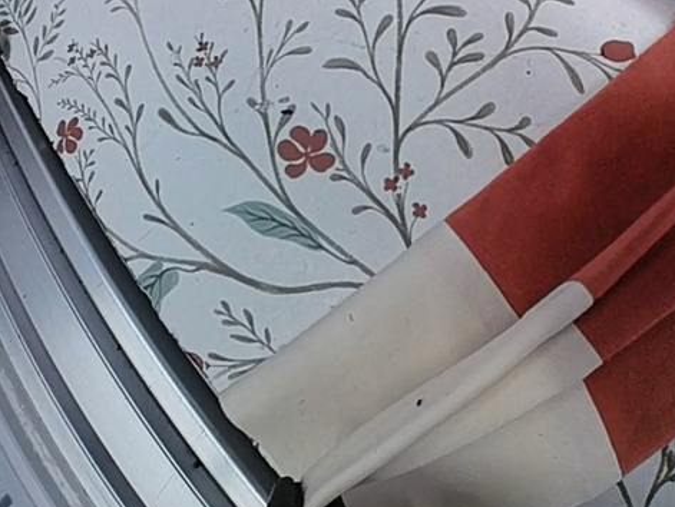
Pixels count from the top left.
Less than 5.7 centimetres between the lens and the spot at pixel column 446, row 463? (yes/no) no
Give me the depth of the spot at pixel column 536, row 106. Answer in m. Its depth is about 0.121 metres.
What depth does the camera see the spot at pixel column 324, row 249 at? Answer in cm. It's about 13.1 centimetres away.
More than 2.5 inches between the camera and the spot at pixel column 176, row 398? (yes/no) yes
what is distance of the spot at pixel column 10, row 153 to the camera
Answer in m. The depth is 0.164 metres.
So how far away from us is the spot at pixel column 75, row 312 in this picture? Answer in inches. I'd say 5.8 inches.
